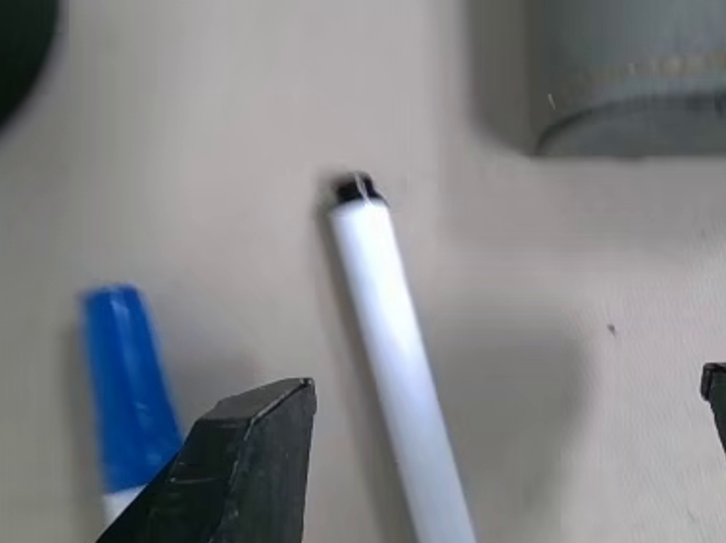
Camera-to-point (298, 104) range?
That's 139 mm.
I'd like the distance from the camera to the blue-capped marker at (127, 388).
Maybe 121 mm.
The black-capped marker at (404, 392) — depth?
Approximately 123 mm.
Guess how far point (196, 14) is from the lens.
It's roughly 143 mm from the lens.
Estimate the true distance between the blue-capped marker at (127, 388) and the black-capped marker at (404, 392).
~43 mm
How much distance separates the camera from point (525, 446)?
It's roughly 126 mm from the lens.
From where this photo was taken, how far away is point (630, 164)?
Its depth is about 133 mm.
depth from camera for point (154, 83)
Looks like 141 mm.
